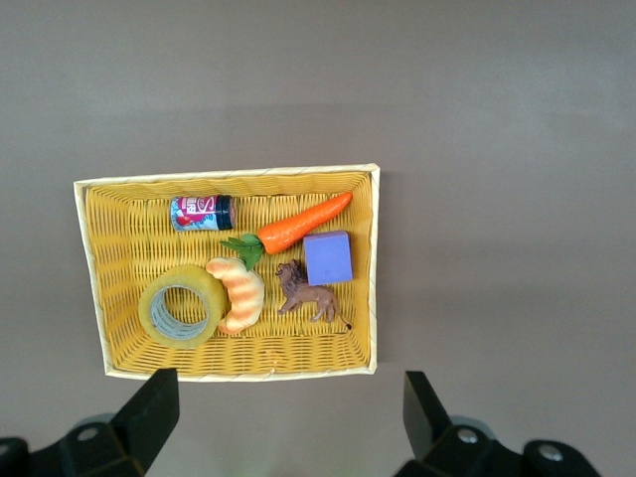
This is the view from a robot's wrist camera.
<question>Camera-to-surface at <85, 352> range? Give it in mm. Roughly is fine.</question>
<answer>Depth: 601 millimeters.</answer>
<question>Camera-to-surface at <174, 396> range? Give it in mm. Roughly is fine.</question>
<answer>Depth: 148 millimeters.</answer>
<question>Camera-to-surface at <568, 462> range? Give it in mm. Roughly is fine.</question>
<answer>Depth: 92 millimeters.</answer>
